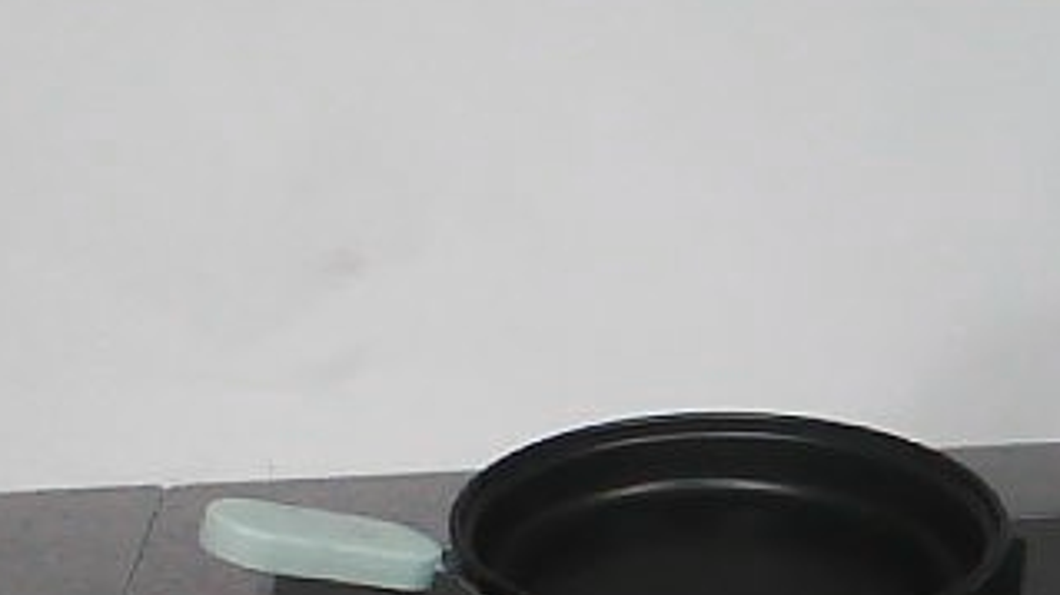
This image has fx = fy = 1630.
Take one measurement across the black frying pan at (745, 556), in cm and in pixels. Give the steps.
Actual size ≈ 22.0 cm
Opposite edges: (224, 556), (1018, 556)
Size in pixels = 1018 - 224 = 794 px
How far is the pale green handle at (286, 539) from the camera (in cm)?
43.1
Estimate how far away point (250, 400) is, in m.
0.761
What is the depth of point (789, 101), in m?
0.725
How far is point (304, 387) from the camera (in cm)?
76.1
